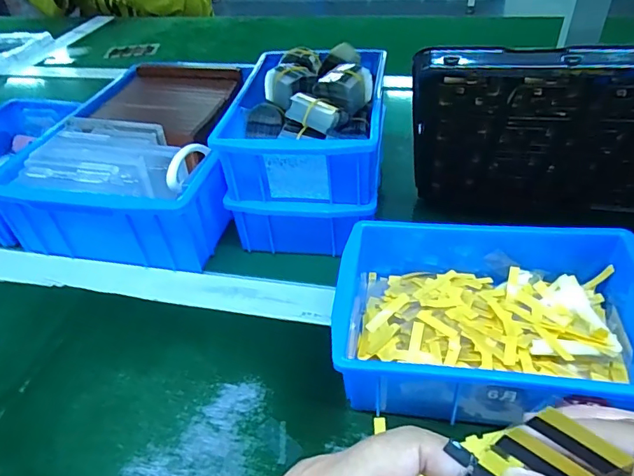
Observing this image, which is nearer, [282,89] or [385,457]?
[385,457]

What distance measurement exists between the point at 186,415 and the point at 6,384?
0.14 meters

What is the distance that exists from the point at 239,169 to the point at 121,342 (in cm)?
16.6

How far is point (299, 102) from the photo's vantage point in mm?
402

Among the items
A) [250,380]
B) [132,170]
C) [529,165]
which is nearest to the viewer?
[250,380]

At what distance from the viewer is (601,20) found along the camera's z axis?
60.5 centimetres

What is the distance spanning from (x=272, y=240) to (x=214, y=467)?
0.20 m

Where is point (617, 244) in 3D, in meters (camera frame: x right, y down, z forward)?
(0.212, 0.004, 0.339)

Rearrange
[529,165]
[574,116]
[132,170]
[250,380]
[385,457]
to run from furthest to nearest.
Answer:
[132,170] → [529,165] → [250,380] → [574,116] → [385,457]

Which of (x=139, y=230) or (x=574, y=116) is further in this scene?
(x=139, y=230)

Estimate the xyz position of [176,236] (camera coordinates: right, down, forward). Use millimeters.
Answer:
(-120, -1, 411)

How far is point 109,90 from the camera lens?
0.57 metres

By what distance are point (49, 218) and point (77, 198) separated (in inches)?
2.19

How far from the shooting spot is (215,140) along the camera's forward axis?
0.38m

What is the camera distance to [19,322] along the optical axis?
403 millimetres

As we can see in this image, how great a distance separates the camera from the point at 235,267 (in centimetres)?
47.1

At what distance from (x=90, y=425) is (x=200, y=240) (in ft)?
0.56

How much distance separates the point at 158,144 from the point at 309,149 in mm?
195

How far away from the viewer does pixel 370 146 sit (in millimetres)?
364

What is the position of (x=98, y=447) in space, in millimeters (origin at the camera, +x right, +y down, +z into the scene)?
(-143, 138, 315)

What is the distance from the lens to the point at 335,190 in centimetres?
39.0

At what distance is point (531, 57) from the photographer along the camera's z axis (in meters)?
0.26

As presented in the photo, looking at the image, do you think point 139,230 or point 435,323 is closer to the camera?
point 435,323
